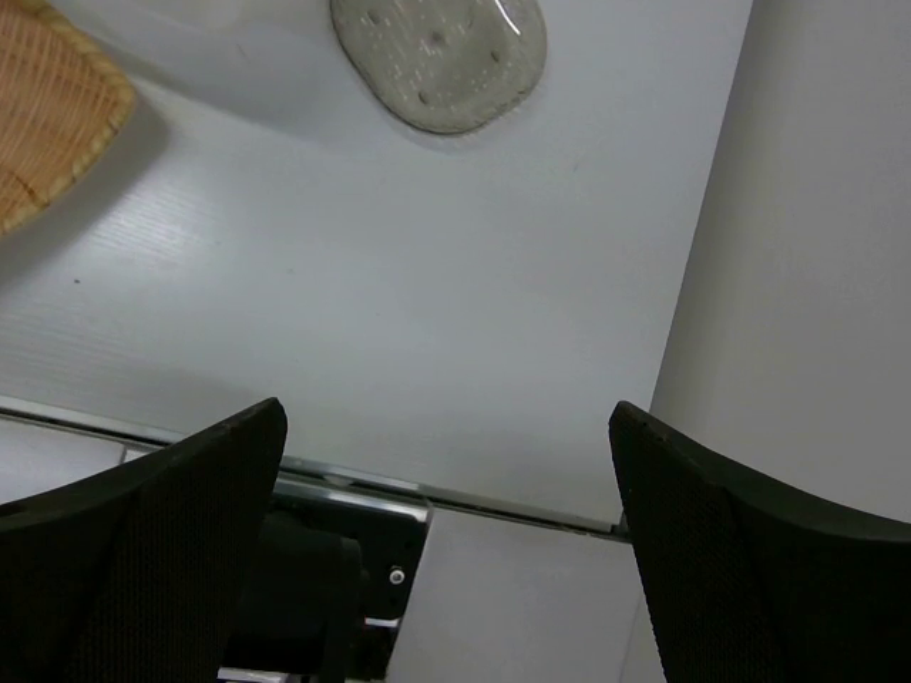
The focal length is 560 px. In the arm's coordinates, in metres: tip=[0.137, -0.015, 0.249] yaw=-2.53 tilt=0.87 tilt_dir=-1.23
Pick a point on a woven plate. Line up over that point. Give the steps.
Woven plate: pixel (67, 100)
Going straight down, the gripper lands at: (355, 350)
Offset right in the picture ≈ -0.158 m
Offset up in the picture ≈ 0.141 m
Picture right, in the arm's axes = (cos(yaw), sin(yaw)) = (cos(-2.53), sin(-2.53)) = (-0.819, -0.574)
Picture up, in the arm's axes = (-sin(yaw), cos(yaw)) = (0.574, -0.819)
Move = offset right · picture right + offset up · picture up = -0.158 · (-0.819, -0.574) + 0.141 · (0.574, -0.819) = (0.210, -0.025) m
Target = tip + move = (0.137, -0.015) + (0.210, -0.025) = (0.347, -0.040) m
Length of the move = √(0.210² + (-0.025)²) = 0.211 m
Lined up to begin with (within 0.02 m)? 0.211 ≥ 0.02, so no
